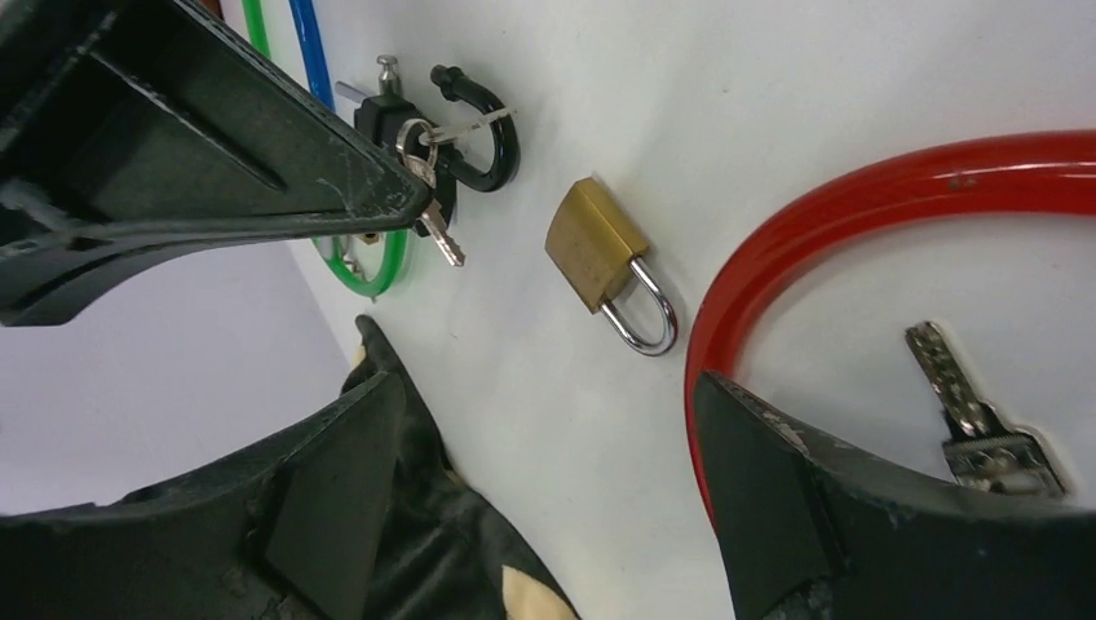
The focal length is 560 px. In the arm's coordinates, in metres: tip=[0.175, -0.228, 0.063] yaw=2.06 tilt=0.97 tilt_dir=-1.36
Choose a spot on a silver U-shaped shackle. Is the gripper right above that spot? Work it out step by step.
Silver U-shaped shackle: pixel (652, 349)
Going straight down, the gripper lands at: (670, 320)
Offset right in the picture ≈ -0.006 m
Offset up in the picture ≈ -0.015 m
Picture right, in the arm's axes = (cos(yaw), sin(yaw)) = (cos(2.06), sin(2.06)) = (-0.470, 0.883)
Picture up, in the arm's axes = (-sin(yaw), cos(yaw)) = (-0.883, -0.470)
Move = offset right * picture right + offset up * picture up = -0.006 * (-0.470, 0.883) + (-0.015) * (-0.883, -0.470) = (0.016, 0.002) m
Goal = tip + move = (0.175, -0.228) + (0.016, 0.002) = (0.191, -0.226) m
Distance to move = sqrt(0.016^2 + 0.002^2) = 0.016 m
Lined up (within 0.02 m)? 0.016 < 0.02, so yes
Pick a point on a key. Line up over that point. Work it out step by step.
Key: pixel (998, 461)
Going straight down, the gripper lands at: (670, 320)
Offset right in the picture ≈ 0.083 m
Offset up in the picture ≈ 0.016 m (measured in the arm's xy plane; from this camera angle, the point appears below the landing spot)
Picture right, in the arm's axes = (cos(yaw), sin(yaw)) = (cos(2.06), sin(2.06)) = (-0.470, 0.883)
Picture up, in the arm's axes = (-sin(yaw), cos(yaw)) = (-0.883, -0.470)
Move = offset right * picture right + offset up * picture up = 0.083 * (-0.470, 0.883) + 0.016 * (-0.883, -0.470) = (-0.053, 0.066) m
Goal = tip + move = (0.175, -0.228) + (-0.053, 0.066) = (0.122, -0.162) m
Distance to move = sqrt((-0.053)^2 + 0.066^2) = 0.085 m
Lined up before moving (within 0.02 m)? 0.085 >= 0.02, so no
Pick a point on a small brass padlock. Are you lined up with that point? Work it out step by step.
Small brass padlock: pixel (595, 246)
Going straight down, the gripper lands at: (670, 320)
Offset right in the picture ≈ -0.030 m
Offset up in the picture ≈ 0.015 m
Picture right, in the arm's axes = (cos(yaw), sin(yaw)) = (cos(2.06), sin(2.06)) = (-0.470, 0.883)
Picture up, in the arm's axes = (-sin(yaw), cos(yaw)) = (-0.883, -0.470)
Move = offset right * picture right + offset up * picture up = -0.030 * (-0.470, 0.883) + 0.015 * (-0.883, -0.470) = (0.001, -0.034) m
Goal = tip + move = (0.175, -0.228) + (0.001, -0.034) = (0.176, -0.262) m
Distance to move = sqrt(0.001^2 + (-0.034)^2) = 0.034 m
Lined up (within 0.02 m)? 0.034 >= 0.02, so no
